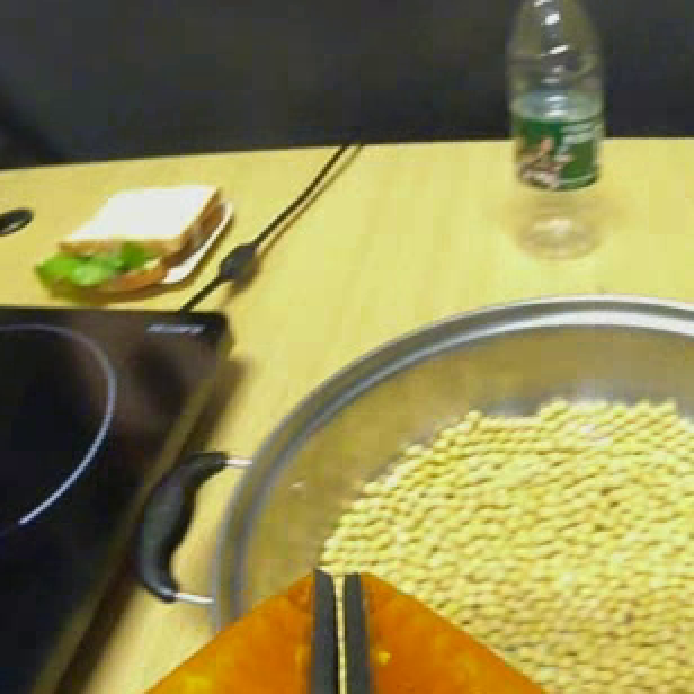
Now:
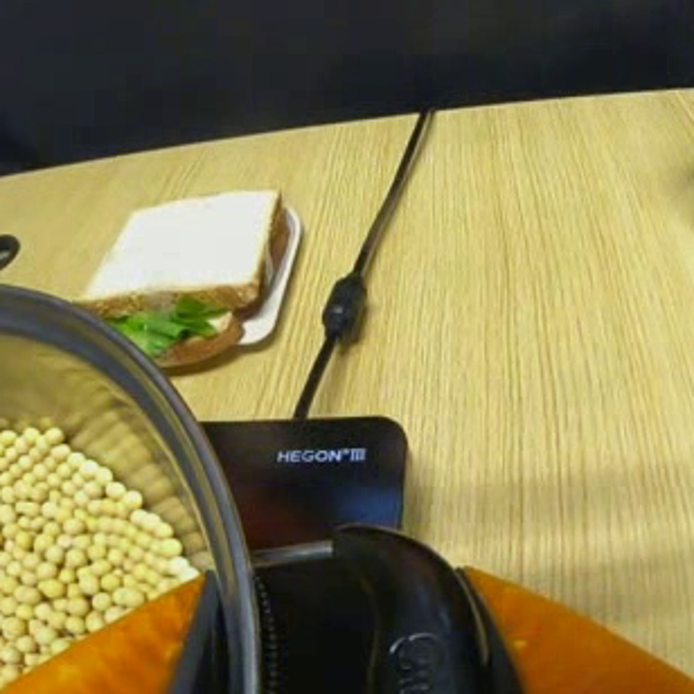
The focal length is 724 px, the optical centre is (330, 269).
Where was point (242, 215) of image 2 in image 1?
[188, 197]
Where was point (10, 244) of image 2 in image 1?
[27, 214]
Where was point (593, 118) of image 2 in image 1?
[478, 156]
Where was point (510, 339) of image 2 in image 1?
[340, 294]
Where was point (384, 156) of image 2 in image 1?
[309, 171]
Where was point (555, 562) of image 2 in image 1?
hidden
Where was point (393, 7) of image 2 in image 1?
[345, 59]
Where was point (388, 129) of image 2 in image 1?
[321, 154]
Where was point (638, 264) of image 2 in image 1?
[456, 255]
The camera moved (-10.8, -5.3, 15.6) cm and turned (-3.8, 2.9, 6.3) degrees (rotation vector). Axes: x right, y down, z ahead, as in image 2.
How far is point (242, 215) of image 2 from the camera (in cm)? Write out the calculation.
Match in image 1: (188, 197)
Lens distortion: too large to triangulate
Depth by eye ≈ 42.8 cm
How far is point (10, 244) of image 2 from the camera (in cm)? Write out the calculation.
Match in image 1: (27, 214)
Lens distortion: too large to triangulate
Depth by eye ≈ 53.8 cm
